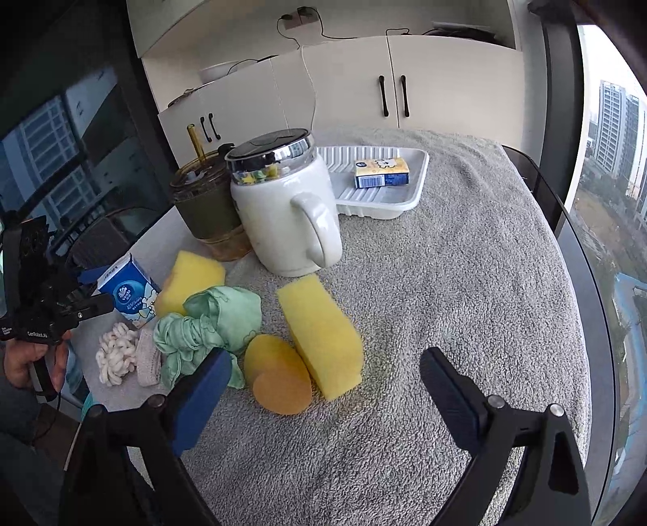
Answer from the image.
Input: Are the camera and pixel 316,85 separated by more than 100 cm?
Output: No.
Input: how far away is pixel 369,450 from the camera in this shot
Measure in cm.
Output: 12 cm.
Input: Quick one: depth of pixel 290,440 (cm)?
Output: 13 cm.
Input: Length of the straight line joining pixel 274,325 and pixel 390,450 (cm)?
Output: 13 cm.
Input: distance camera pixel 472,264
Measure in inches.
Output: 8 in.
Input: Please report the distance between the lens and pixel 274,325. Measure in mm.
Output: 201 mm.
